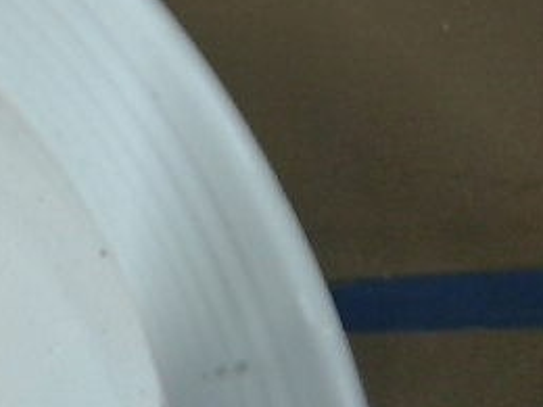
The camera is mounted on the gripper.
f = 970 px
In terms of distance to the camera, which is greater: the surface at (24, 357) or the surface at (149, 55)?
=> the surface at (24, 357)
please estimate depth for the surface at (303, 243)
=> about 0.110 m
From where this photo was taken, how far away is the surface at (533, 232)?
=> about 0.151 m
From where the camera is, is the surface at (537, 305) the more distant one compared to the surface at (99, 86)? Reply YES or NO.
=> YES
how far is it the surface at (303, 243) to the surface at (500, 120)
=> about 0.050 m
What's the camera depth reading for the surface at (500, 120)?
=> about 0.147 m
